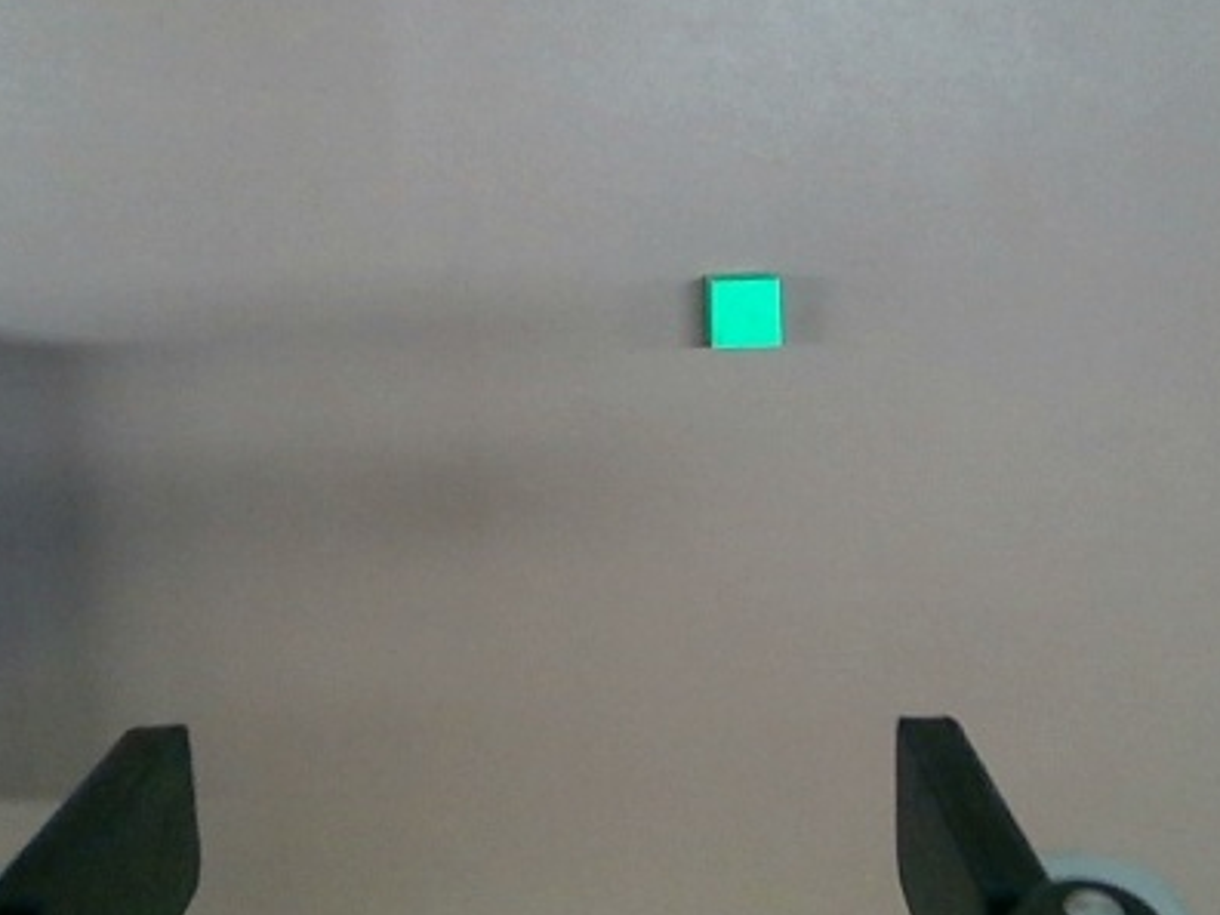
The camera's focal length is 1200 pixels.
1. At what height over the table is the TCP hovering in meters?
0.478 m
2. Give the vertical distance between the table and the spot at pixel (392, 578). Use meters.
0.000 m
